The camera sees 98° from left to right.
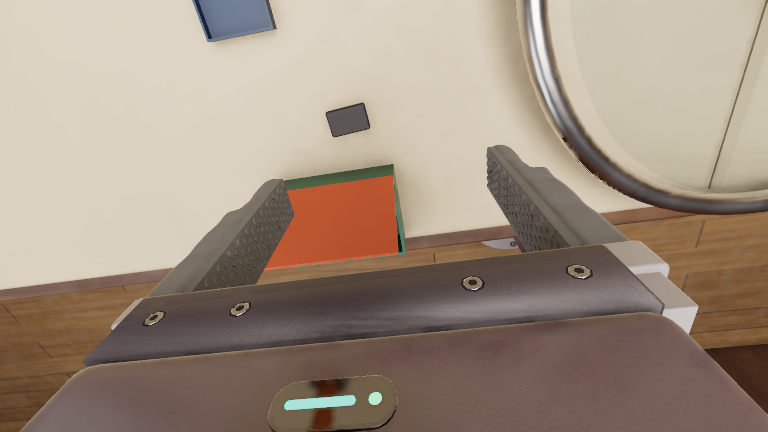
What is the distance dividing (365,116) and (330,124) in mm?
36

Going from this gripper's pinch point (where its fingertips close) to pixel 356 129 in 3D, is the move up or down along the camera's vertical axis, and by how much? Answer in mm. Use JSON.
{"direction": "up", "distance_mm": 68}

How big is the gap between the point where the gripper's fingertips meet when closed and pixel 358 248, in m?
0.096

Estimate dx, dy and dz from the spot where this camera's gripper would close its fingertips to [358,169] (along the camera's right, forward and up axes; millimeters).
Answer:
(-28, 175, 32)

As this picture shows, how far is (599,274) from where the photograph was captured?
0.064 metres

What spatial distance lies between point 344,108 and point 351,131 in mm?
23

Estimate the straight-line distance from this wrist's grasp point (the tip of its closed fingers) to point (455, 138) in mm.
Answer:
184

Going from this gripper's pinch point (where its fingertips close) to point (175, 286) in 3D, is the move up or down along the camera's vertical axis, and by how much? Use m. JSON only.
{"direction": "down", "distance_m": 0.040}

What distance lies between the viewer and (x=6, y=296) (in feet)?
1.754

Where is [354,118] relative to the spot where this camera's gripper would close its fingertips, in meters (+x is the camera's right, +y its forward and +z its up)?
(-0.030, 0.143, 0.078)

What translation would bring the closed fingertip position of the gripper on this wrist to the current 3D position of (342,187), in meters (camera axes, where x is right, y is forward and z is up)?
(-0.040, 0.135, 0.009)

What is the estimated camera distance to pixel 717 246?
1.279m

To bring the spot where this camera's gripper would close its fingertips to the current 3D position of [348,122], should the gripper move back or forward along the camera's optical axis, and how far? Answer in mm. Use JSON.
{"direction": "forward", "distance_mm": 145}

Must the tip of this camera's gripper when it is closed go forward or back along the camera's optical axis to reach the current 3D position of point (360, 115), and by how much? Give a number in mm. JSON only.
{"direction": "forward", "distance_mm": 141}

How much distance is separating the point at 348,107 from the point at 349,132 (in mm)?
24

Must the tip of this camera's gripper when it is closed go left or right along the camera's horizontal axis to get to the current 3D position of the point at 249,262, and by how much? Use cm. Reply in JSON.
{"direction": "left", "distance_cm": 5.6}

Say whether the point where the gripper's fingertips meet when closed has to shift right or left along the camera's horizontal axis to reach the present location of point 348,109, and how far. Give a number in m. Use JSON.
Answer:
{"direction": "left", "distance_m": 0.035}

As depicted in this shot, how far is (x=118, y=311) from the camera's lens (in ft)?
5.060

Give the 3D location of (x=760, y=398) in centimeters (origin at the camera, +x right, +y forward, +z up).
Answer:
(149.5, 132.3, -72.5)

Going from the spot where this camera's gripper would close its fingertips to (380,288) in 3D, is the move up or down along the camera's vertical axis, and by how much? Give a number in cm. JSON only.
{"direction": "down", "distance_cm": 3.4}
